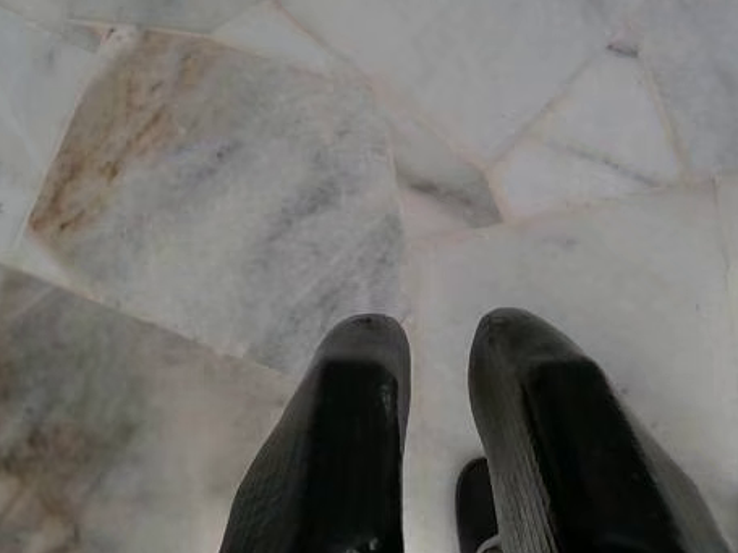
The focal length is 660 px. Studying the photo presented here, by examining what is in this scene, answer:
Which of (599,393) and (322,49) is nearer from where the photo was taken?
(599,393)

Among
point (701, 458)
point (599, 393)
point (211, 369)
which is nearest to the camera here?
point (599, 393)

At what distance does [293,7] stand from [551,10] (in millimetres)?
287

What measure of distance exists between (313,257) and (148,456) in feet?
0.889

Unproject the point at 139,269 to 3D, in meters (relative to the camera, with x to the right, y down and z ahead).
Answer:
(-0.250, -0.007, 0.726)

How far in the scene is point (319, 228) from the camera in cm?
70.5

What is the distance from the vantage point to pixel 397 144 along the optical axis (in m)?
0.710

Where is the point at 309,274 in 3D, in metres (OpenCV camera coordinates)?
(-0.062, -0.002, 0.699)

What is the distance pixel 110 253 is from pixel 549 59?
0.523 m

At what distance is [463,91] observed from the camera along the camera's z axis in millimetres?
712

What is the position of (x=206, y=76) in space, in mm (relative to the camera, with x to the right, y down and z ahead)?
(-183, -225, 753)

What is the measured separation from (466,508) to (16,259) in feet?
1.833

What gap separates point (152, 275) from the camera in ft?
2.370

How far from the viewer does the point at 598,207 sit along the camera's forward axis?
67.4 centimetres

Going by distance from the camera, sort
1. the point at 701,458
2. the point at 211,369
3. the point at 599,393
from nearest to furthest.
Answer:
the point at 599,393 < the point at 701,458 < the point at 211,369

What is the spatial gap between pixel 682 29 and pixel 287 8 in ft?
1.425

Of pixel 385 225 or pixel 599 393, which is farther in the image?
pixel 385 225

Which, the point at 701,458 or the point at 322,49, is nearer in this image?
the point at 701,458

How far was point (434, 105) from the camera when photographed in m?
0.713

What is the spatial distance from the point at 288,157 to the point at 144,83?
7.72 inches

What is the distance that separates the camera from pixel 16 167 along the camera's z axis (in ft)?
2.519

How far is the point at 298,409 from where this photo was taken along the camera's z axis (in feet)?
0.242

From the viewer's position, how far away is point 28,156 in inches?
30.24
